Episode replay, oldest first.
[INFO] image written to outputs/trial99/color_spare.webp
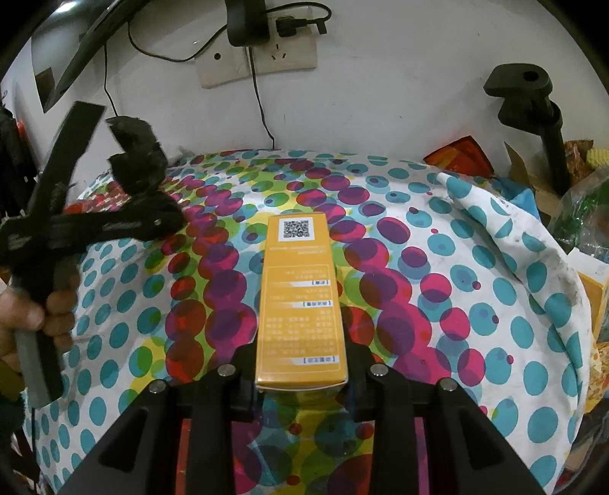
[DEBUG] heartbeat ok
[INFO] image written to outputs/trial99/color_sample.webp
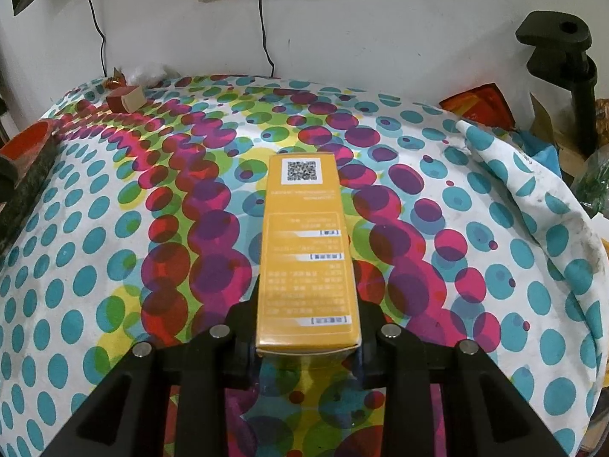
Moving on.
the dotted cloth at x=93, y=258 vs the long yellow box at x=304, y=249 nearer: The long yellow box
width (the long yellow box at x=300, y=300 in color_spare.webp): 29 mm
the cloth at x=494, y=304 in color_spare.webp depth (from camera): 118 mm
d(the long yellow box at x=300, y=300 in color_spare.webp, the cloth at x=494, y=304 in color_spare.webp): 140 mm
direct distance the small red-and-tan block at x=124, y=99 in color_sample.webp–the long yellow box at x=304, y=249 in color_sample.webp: 327 mm
